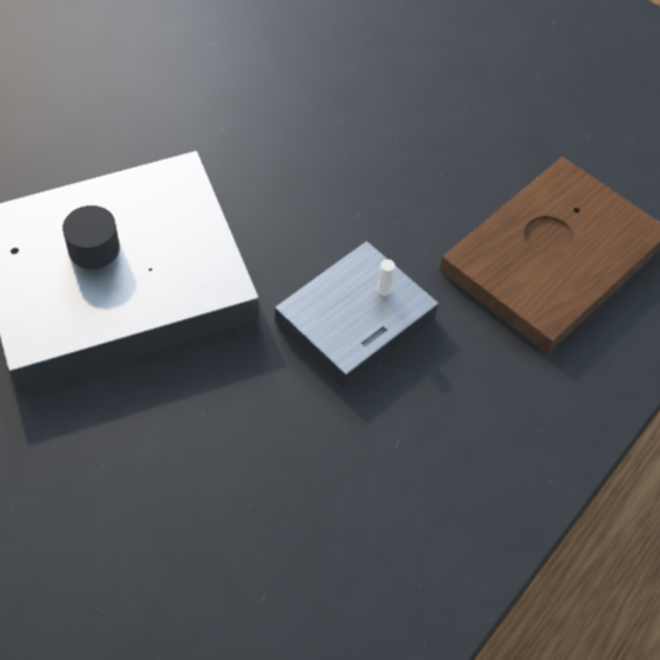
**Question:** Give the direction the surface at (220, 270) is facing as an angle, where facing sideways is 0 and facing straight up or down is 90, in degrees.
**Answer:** 90°.

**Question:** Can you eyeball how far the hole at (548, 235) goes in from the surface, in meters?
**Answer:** 0.004 m.

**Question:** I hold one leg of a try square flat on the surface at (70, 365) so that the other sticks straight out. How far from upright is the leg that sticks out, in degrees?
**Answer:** 90°.

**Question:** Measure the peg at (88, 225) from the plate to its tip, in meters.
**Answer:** 0.030 m.

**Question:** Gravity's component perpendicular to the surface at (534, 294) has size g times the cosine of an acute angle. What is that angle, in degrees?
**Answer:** 0°.

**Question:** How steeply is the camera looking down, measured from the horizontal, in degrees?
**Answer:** 57°.

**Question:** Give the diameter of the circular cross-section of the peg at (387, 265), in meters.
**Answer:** 0.011 m.

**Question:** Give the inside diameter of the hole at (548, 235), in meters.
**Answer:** 0.042 m.

